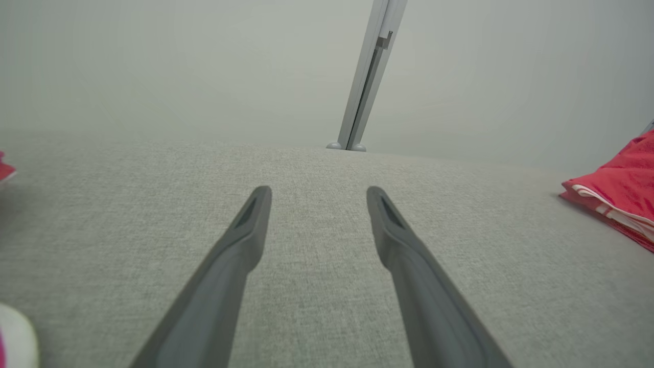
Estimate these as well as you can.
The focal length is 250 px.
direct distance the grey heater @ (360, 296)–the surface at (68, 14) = Grey heater not found.
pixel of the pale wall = (153, 61)
